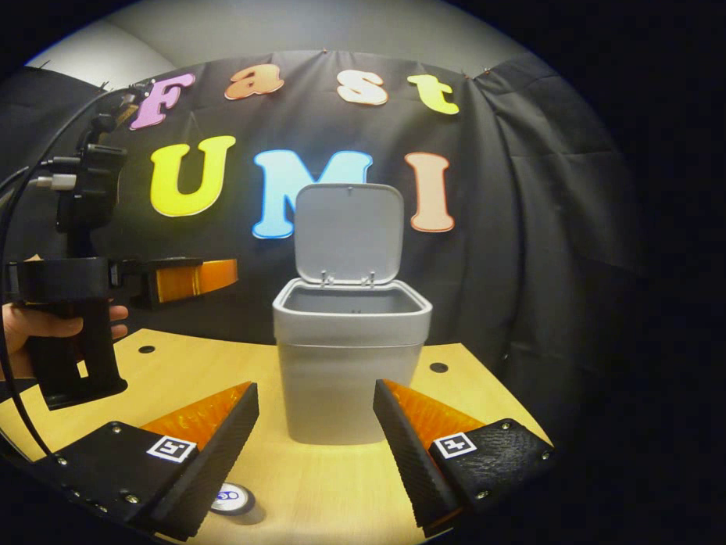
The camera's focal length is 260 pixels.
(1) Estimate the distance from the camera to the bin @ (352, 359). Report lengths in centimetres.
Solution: 28.2
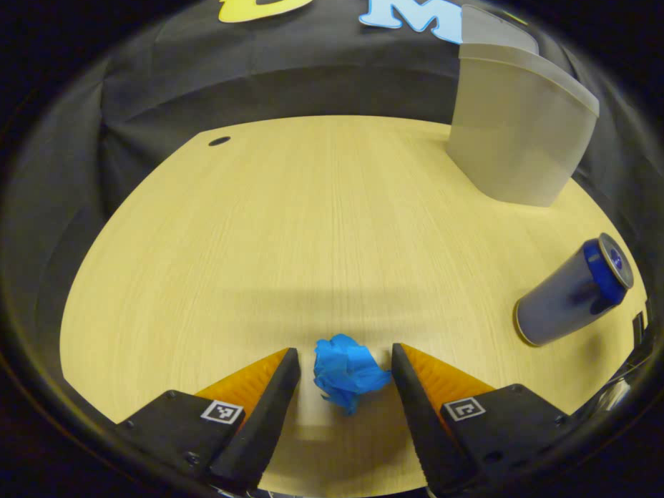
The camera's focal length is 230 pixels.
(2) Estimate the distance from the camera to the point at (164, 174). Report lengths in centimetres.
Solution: 33.9
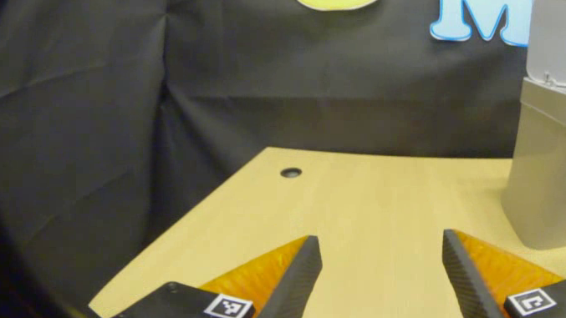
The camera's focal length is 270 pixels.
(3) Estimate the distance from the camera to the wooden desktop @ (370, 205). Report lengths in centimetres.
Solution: 50.6
